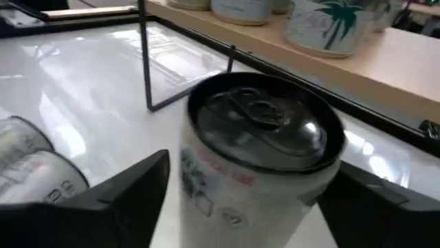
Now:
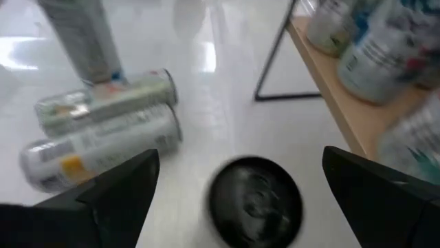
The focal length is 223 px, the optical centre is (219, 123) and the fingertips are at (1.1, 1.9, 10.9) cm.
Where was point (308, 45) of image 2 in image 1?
[177, 8]
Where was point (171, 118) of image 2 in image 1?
[59, 163]
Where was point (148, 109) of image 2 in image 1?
[17, 166]
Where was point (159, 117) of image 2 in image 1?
[37, 166]
